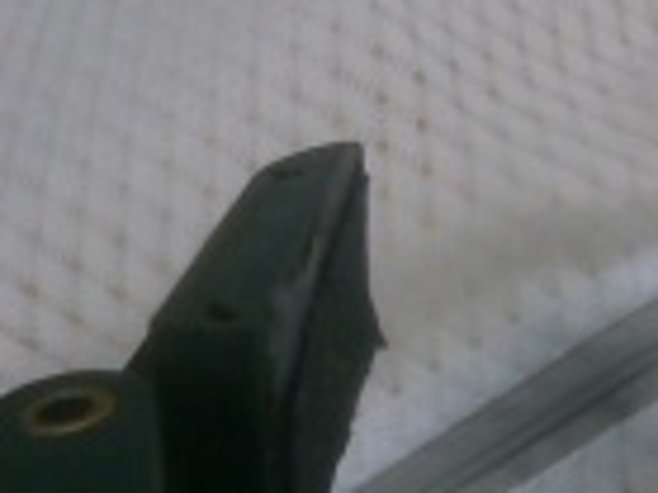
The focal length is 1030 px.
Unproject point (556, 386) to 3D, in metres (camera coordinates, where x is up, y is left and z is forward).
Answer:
(-0.021, -0.034, 0.153)

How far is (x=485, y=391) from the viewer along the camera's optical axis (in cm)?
15.5

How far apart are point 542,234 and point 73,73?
0.278ft

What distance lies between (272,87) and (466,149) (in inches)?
1.37

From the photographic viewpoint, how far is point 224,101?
0.18 meters

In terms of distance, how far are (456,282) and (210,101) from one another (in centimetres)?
5.2

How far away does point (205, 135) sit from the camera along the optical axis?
176 millimetres

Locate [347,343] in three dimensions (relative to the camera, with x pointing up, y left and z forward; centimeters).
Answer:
(-0.9, -0.2, 9.5)

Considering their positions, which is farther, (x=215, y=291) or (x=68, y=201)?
(x=68, y=201)

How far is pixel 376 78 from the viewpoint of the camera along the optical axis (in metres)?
0.17

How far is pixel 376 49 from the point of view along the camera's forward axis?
17.7cm

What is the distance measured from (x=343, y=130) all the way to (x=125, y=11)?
47mm

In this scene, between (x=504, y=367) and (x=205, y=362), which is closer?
(x=205, y=362)

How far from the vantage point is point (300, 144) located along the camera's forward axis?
172 millimetres

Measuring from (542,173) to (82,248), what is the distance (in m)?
0.07

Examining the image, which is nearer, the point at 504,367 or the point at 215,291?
the point at 215,291

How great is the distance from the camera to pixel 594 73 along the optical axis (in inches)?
6.82

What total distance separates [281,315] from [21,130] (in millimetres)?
118

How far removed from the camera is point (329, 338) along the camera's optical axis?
8.9 cm

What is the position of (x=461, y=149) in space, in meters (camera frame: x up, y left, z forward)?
(0.016, -0.022, 0.169)

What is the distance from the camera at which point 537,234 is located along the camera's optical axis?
16.3cm
